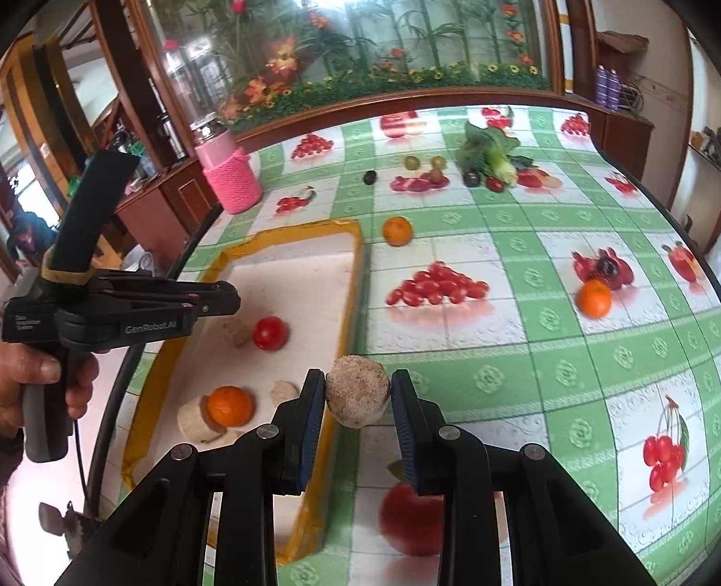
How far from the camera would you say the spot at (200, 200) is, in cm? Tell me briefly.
The spot at (200, 200) appears at a camera distance of 129.2cm.
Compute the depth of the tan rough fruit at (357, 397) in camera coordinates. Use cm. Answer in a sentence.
Looking through the camera, the tan rough fruit at (357, 397) is about 10.9cm away.
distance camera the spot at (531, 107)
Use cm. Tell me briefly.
The camera depth at the spot at (531, 107) is 41.1cm.
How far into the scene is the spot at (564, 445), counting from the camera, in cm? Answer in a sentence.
As far as I can tell, the spot at (564, 445) is 14.2cm from the camera.
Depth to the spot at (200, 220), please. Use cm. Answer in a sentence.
The distance between the lens and the spot at (200, 220) is 134.6cm.
